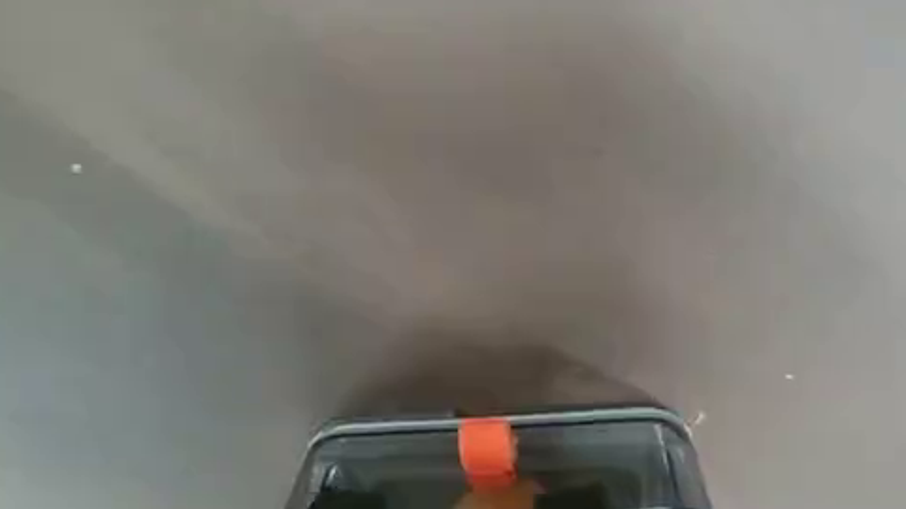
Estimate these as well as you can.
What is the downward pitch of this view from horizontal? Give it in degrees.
Approx. 61°.
